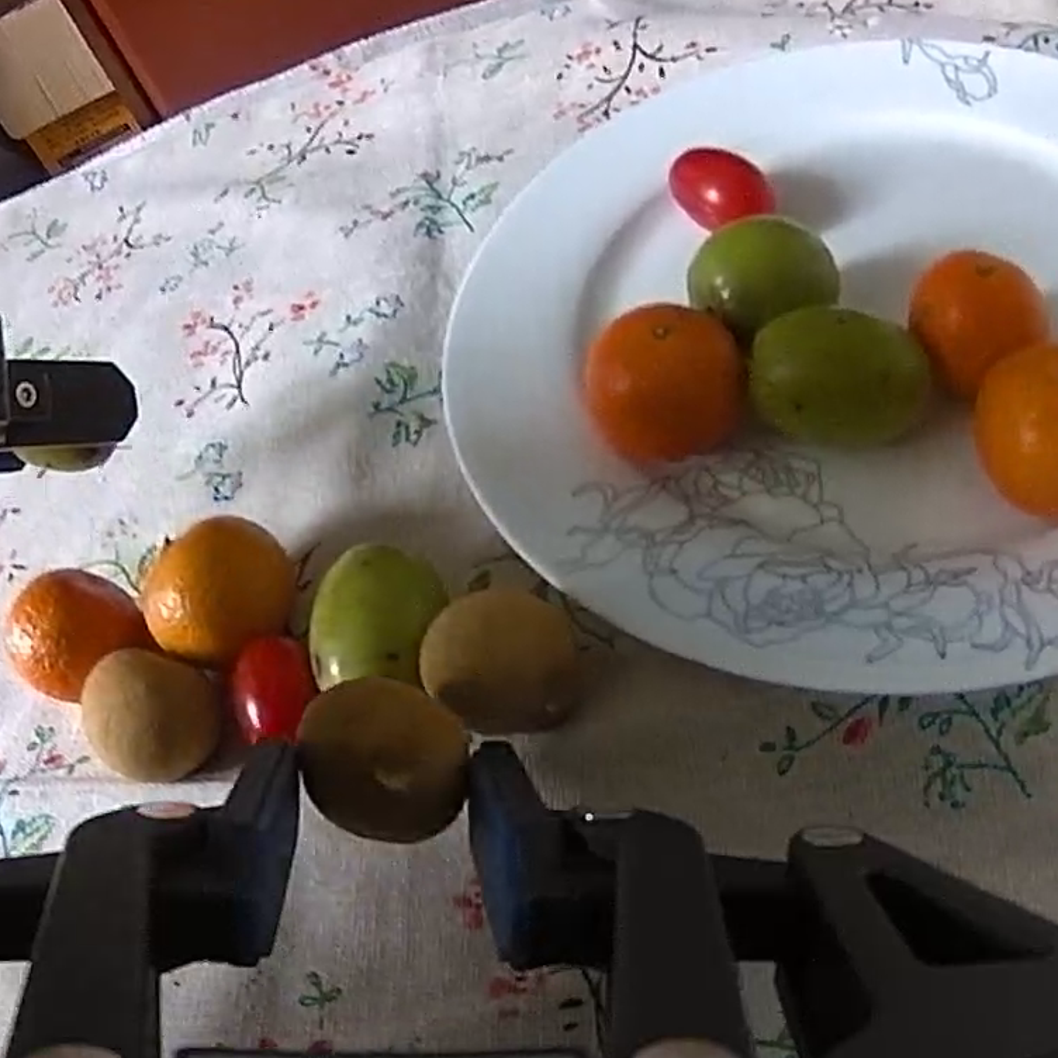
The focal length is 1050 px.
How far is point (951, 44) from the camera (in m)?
0.239
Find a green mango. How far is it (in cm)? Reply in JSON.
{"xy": [379, 597], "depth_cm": 19.5}
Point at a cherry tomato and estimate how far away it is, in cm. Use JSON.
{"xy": [715, 185], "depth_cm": 23.1}
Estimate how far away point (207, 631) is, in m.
0.211
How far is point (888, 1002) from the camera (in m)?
0.059
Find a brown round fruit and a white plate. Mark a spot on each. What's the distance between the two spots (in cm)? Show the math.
Brown round fruit: pixel (379, 750), depth ≈ 13.8 cm
White plate: pixel (887, 571), depth ≈ 16.8 cm
Gap in the image plane ≈ 9.1 cm
Depth gap = 16.8 - 13.8 = 3.0 cm
Straight-line distance = √(gap in the image plane² + depth gap²) = √(9.1² + 3.0²) = 9.6 cm
